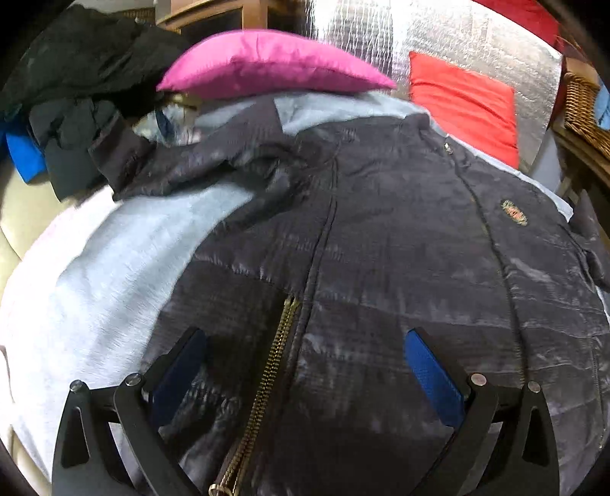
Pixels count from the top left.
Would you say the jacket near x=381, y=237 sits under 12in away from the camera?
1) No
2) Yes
2) Yes
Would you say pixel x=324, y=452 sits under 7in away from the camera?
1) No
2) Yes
2) Yes
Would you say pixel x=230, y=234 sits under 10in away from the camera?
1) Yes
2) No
1) Yes
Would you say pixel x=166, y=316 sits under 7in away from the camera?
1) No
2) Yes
2) Yes
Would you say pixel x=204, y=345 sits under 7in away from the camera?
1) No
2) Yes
2) Yes
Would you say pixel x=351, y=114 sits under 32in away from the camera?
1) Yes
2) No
1) Yes
